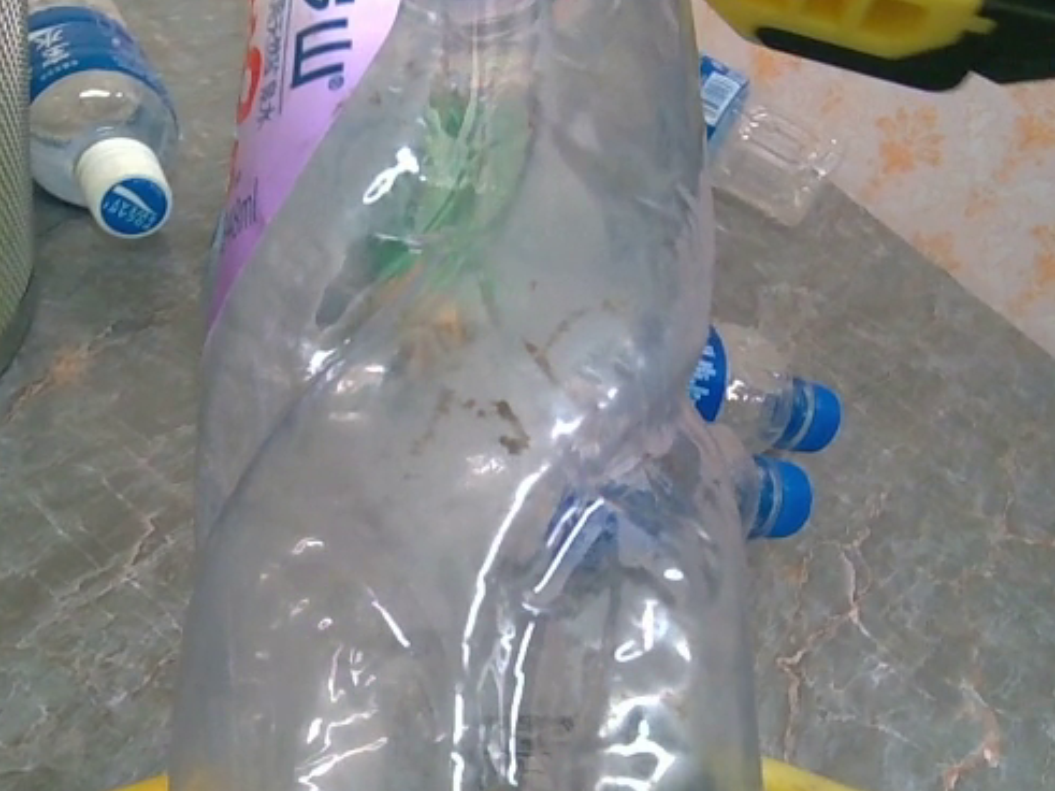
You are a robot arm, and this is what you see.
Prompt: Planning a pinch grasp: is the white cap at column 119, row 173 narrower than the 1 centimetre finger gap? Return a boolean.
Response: False

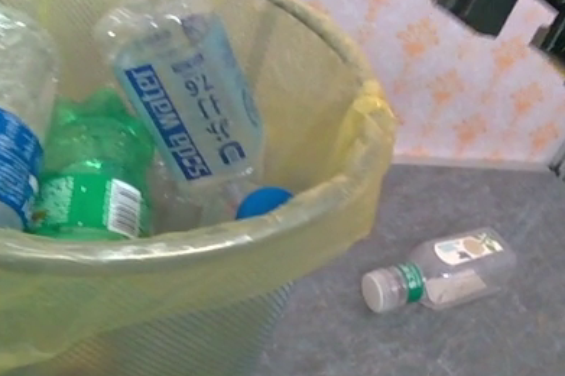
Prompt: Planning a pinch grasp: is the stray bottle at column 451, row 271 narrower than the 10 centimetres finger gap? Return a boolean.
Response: True

